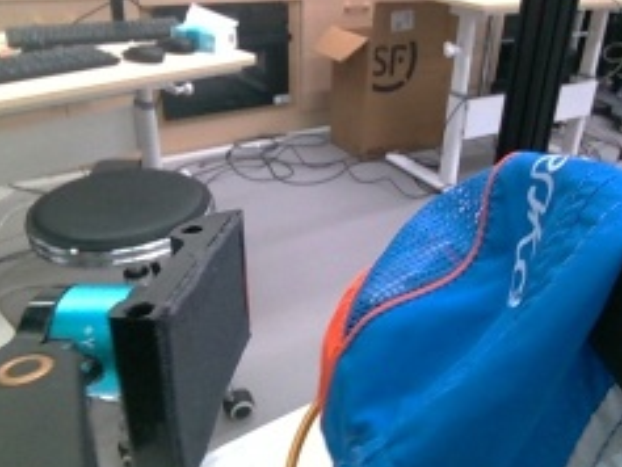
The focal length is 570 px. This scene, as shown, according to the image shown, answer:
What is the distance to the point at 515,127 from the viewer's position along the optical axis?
116.6 centimetres

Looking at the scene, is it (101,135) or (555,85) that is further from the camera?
(101,135)

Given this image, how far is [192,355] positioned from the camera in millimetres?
82

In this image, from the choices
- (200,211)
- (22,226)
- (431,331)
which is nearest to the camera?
(431,331)

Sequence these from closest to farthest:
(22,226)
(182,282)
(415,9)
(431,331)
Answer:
(182,282), (431,331), (22,226), (415,9)

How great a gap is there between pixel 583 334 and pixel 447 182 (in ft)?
7.066

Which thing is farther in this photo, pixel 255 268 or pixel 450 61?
pixel 450 61

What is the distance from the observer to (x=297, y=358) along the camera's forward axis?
143.5cm

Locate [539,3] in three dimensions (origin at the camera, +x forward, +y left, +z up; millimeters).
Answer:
(1030, -430, 433)

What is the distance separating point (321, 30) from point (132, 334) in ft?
8.864

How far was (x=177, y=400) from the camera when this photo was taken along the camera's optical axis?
77mm

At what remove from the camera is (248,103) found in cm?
261.5

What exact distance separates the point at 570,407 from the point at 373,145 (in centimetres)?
244.2

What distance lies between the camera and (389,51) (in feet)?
7.507

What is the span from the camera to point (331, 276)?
1.745m

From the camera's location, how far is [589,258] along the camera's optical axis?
0.285 feet

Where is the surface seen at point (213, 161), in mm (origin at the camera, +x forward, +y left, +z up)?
(2481, 408, 309)

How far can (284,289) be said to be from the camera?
5.520 feet

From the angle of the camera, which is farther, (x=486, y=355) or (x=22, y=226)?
(x=22, y=226)

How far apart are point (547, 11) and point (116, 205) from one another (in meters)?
0.868

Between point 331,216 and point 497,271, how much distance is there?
6.443 ft

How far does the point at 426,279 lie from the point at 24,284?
1.808m

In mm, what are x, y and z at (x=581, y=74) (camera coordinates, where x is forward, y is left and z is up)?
(2373, -1178, 693)
